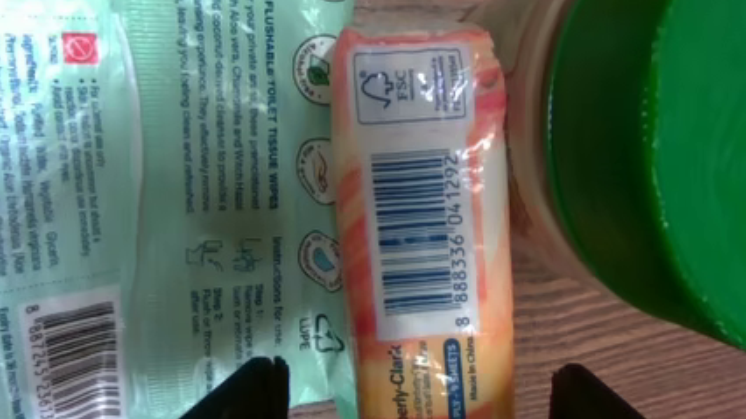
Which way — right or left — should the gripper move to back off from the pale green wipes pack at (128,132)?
right
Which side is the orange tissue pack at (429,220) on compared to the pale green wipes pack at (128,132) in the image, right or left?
right
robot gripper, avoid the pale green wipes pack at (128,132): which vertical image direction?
down
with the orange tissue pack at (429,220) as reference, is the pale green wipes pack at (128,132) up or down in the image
up
